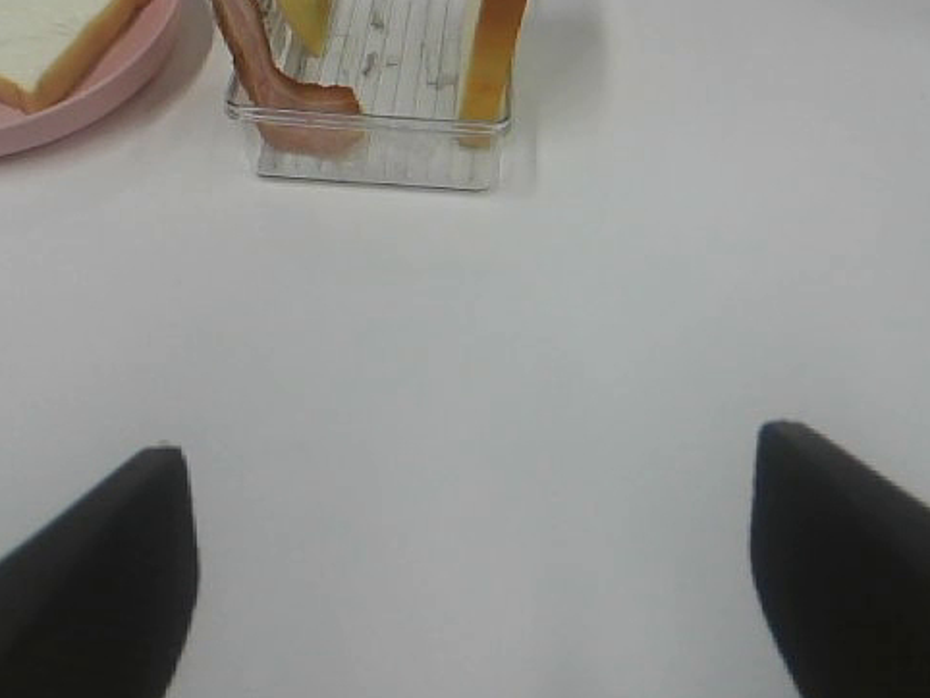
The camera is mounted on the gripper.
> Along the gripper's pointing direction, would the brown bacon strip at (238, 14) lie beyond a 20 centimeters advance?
Yep.
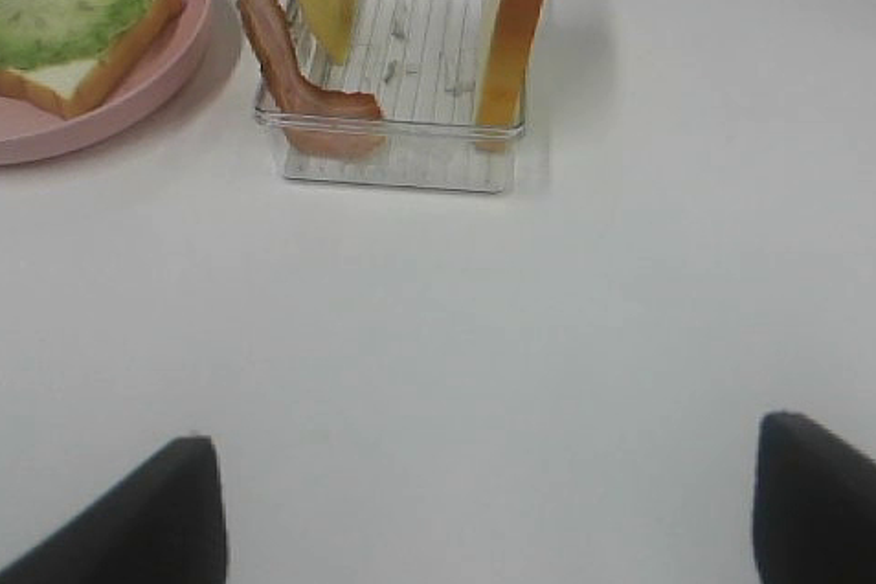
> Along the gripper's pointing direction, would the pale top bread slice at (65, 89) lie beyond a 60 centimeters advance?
Nope.
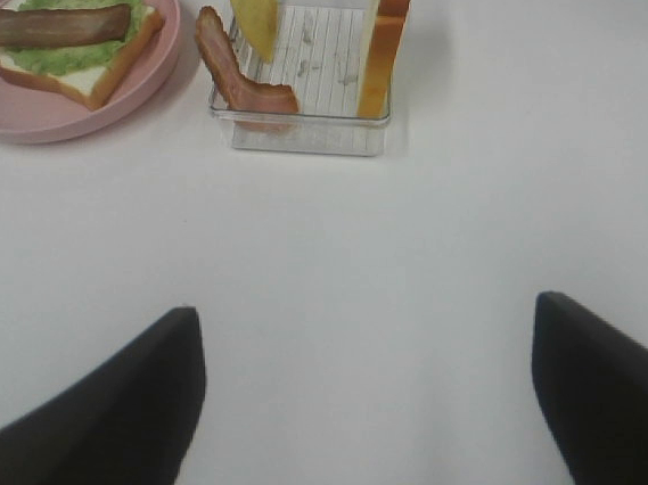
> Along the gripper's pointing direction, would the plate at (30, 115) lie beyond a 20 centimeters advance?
Yep.
